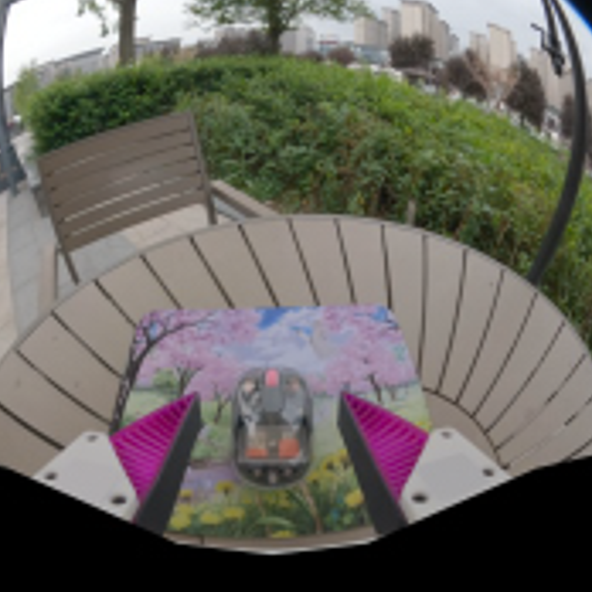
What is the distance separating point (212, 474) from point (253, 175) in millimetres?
2271

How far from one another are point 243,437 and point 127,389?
4.79 inches

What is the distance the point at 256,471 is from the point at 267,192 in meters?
2.185

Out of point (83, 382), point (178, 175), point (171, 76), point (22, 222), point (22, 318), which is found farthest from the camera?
point (171, 76)

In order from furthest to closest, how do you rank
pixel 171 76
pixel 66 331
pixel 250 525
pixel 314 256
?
pixel 171 76 > pixel 314 256 > pixel 66 331 > pixel 250 525

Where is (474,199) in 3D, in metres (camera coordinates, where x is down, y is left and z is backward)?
(-0.470, -0.906, -1.236)

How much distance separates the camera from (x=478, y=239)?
137.2 cm

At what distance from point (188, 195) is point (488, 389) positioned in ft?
2.852

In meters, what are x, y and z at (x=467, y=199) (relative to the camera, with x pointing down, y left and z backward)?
(-0.485, -0.898, -1.289)

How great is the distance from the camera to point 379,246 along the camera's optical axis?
41.6cm

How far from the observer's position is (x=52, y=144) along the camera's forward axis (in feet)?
6.153

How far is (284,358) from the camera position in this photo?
0.885 ft

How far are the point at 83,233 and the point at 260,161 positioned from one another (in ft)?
5.760

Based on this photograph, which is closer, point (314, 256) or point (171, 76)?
point (314, 256)

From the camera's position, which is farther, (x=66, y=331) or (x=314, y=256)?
(x=314, y=256)

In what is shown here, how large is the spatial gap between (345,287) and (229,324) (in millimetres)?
141

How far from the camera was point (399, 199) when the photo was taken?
1607mm

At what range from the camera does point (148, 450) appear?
0.312ft

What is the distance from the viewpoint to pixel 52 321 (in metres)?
0.265

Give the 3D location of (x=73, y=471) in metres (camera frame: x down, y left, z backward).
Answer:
(0.060, 0.072, -0.063)

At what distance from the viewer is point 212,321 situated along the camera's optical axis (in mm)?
295

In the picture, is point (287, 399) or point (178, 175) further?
point (178, 175)

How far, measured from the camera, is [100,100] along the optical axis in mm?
2034
